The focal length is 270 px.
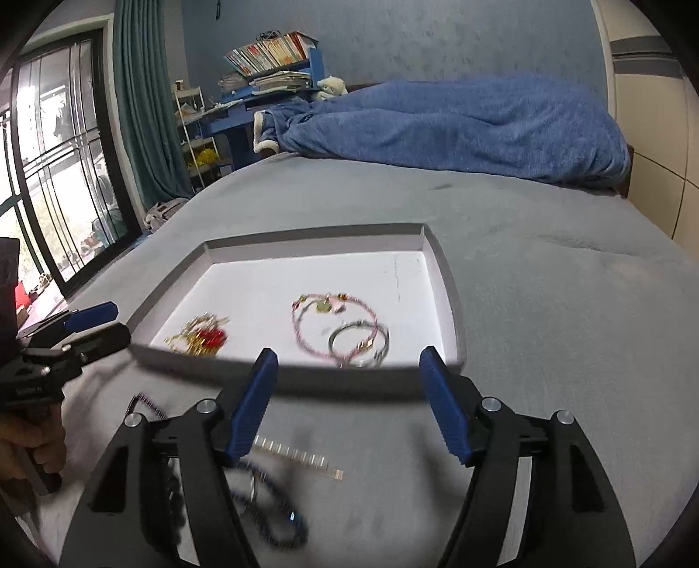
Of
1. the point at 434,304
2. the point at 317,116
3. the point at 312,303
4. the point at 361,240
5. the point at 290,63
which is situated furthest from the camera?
the point at 290,63

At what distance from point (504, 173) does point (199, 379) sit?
86.8 cm

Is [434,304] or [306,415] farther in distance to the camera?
[434,304]

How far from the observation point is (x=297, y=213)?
1.546ft

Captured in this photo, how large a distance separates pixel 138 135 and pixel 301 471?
2.161 meters

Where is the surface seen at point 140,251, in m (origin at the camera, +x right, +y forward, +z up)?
(-0.435, 0.442, 0.073)

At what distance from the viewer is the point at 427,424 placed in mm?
148

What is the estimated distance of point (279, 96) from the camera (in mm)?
1104

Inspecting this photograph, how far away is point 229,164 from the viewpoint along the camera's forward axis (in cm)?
184.9

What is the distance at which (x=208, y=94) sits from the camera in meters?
1.581

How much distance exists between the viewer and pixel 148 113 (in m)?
1.227

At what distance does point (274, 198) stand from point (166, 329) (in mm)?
413

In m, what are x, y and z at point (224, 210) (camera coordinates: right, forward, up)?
(-0.277, 0.552, 0.174)

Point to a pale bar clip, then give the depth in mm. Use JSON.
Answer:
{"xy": [302, 459], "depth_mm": 137}

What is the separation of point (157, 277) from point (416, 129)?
829 millimetres

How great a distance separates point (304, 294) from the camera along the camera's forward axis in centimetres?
26.7

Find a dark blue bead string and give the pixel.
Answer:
[271,511]

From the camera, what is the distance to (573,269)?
0.825ft

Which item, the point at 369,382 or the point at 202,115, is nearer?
the point at 369,382
